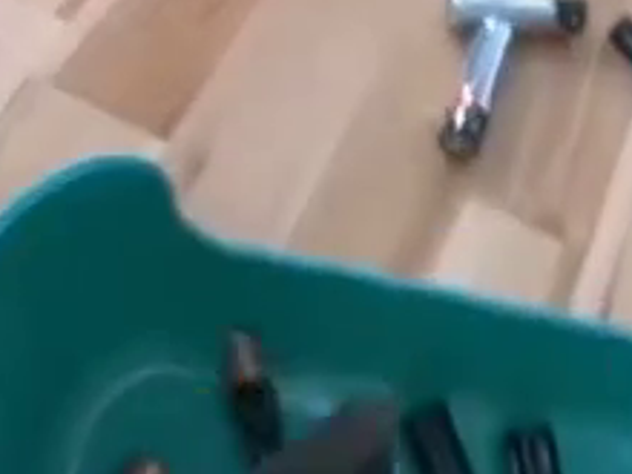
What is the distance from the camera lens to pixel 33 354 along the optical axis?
22.1 cm

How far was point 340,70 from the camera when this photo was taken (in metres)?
0.31

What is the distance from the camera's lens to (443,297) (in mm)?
230

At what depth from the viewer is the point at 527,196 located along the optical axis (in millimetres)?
301

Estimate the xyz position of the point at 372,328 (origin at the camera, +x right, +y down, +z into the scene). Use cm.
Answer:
(1.5, 2.4, 24.3)

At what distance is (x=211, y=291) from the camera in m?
0.24

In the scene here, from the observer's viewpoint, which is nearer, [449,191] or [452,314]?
[452,314]

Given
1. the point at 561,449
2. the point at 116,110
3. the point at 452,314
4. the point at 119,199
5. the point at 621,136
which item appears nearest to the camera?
the point at 119,199

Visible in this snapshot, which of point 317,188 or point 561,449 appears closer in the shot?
point 561,449

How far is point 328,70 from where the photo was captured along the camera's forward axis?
0.31m

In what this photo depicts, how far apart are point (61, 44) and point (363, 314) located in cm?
12.9

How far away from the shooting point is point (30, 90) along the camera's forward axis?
28.8 centimetres

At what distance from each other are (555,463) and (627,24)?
167 mm

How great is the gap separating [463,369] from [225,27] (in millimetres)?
136

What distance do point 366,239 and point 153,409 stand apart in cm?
8.0

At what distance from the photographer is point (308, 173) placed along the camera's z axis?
29.1cm

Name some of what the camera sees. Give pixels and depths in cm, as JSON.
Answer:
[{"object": "tray", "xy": [104, 282], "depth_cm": 22.5}]

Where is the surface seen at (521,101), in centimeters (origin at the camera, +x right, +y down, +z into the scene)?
(7.1, -4.6, 31.6)
